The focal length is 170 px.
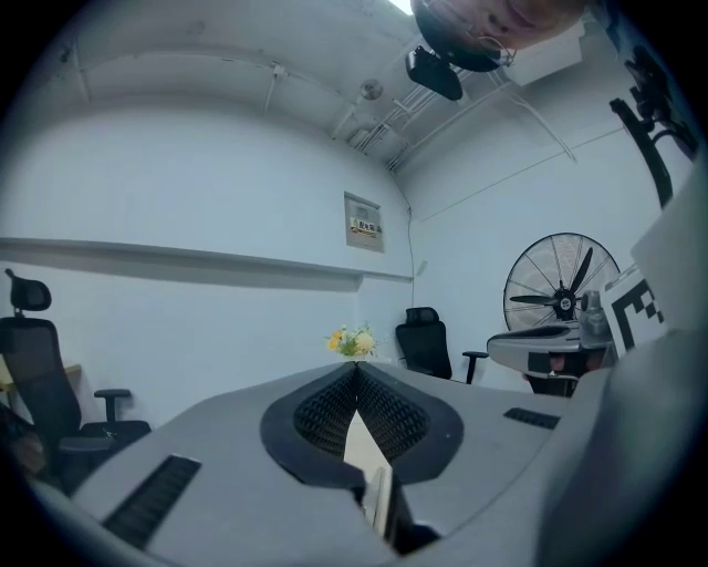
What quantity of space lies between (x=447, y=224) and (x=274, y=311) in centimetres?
185.2

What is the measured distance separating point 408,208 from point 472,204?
2.798 feet

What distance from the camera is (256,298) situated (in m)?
1.033

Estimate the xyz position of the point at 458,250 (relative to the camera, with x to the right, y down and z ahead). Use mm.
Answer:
(1060, -293, 1518)

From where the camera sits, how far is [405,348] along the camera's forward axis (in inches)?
55.84

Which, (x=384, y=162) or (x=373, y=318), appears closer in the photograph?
(x=373, y=318)

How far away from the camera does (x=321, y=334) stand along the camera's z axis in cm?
125.0

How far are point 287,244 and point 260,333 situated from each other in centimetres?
63.2

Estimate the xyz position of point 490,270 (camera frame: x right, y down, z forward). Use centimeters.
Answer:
(122.3, -8.0, 124.9)

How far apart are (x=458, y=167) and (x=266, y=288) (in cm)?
226.0

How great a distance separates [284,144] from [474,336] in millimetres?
2481

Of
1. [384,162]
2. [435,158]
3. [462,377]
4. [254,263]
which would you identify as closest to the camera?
[254,263]

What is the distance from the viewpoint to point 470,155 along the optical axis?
4.421ft

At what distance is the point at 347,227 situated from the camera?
1468 millimetres

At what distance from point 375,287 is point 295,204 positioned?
0.982 metres

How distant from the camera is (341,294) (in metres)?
1.429

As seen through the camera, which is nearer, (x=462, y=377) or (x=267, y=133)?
(x=267, y=133)

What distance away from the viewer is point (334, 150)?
5.140ft

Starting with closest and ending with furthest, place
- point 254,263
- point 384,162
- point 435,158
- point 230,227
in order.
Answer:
point 230,227 → point 254,263 → point 435,158 → point 384,162

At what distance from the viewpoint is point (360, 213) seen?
1.602m

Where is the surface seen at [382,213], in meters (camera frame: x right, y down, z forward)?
(0.312, -0.738, 1.761)

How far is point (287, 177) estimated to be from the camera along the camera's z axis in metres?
1.168
